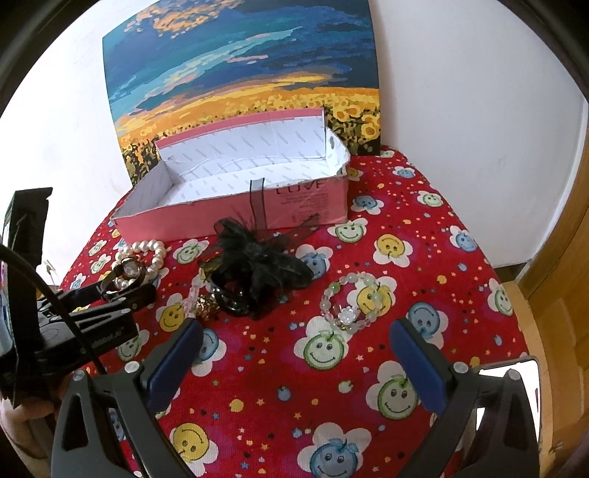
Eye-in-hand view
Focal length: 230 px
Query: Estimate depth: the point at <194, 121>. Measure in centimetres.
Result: about 30.6 centimetres
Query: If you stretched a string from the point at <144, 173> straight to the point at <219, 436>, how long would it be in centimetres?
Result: about 45.8 centimetres
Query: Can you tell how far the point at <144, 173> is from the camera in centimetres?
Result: about 36.1 centimetres
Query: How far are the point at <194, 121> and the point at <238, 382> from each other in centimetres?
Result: about 38.1 centimetres
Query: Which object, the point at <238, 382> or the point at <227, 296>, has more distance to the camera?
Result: the point at <227, 296>
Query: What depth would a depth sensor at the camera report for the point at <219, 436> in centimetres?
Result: about 9.7 centimetres
